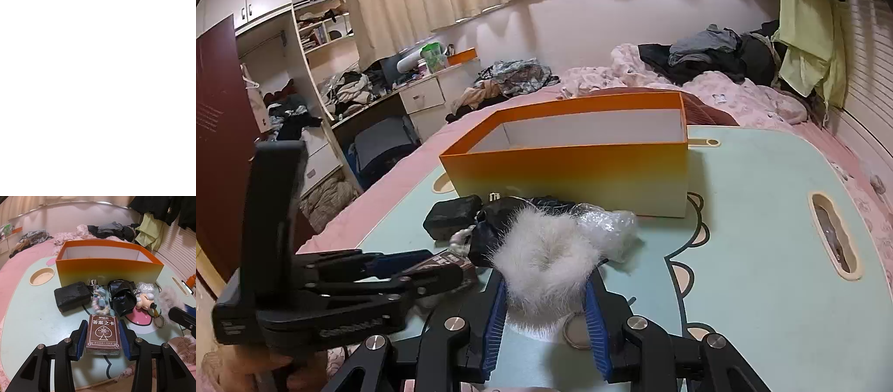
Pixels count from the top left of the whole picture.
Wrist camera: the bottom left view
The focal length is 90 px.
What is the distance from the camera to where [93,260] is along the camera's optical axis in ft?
0.493

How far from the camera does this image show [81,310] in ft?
0.519

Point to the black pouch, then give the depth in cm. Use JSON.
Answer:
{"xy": [73, 296], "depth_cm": 14.3}

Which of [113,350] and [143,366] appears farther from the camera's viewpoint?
[113,350]

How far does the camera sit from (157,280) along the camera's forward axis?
0.813ft

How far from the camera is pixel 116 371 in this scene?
0.305 feet

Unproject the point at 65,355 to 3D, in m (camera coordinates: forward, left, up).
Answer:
(0.061, 0.028, -0.050)

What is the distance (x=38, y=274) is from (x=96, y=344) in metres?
0.256

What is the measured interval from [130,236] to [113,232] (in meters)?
0.254

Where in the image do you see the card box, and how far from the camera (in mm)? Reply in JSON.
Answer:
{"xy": [103, 335], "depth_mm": 103}

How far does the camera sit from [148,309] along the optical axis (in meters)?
0.153

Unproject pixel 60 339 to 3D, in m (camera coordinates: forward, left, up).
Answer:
(0.121, 0.058, -0.068)

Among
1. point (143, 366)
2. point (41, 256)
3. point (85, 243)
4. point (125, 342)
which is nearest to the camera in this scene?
point (143, 366)

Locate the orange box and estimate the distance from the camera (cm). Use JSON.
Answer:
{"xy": [107, 270], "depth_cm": 16.8}

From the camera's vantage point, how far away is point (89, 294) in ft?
0.495

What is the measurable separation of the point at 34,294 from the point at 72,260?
11.8 cm

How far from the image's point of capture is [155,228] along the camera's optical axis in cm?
69.0

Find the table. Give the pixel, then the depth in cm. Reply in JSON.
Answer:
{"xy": [27, 316], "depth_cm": 13.8}

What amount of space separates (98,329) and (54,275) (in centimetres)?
18.2

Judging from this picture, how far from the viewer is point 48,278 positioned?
8.89 inches

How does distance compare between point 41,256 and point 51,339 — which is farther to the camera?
point 41,256
